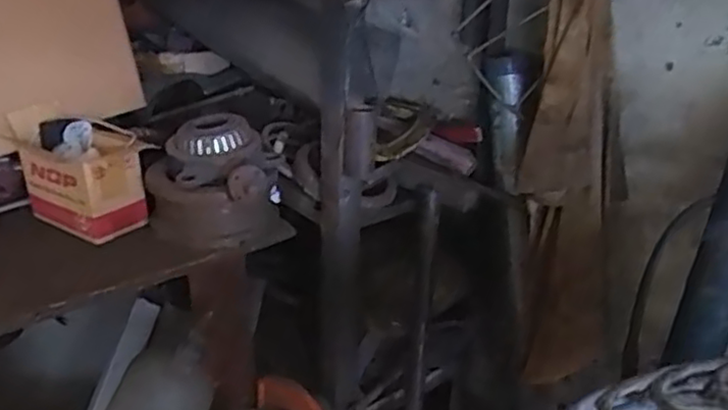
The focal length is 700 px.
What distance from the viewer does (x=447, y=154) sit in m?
1.394

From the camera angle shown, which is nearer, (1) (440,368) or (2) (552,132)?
(2) (552,132)

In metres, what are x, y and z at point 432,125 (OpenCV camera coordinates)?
(0.141, -0.162, 1.445)

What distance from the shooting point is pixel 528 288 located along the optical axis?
1.309 m

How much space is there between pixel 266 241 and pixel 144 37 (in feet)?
2.966

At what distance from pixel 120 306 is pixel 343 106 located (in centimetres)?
81.2

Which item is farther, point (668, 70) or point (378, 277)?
point (378, 277)

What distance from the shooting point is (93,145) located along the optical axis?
125.0cm

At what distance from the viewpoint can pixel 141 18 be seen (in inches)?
74.04

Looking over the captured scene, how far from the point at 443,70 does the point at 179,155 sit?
630mm

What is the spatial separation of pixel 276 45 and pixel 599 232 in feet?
2.543

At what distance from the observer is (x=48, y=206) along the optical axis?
1.228 metres

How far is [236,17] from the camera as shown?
156.2cm

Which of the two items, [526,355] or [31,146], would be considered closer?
[31,146]

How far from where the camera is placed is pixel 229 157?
3.777 feet

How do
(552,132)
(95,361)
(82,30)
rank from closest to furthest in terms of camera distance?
(552,132) < (82,30) < (95,361)

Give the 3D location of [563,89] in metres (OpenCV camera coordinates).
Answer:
(0.298, -0.173, 1.052)

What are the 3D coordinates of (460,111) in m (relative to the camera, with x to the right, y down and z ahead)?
(0.206, -0.200, 1.507)

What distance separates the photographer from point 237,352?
54.58 inches

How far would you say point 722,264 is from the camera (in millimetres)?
586

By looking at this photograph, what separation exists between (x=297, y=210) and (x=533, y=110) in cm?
45.9

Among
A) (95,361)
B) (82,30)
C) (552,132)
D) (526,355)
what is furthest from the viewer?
(95,361)

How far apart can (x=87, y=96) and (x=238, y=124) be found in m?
0.297
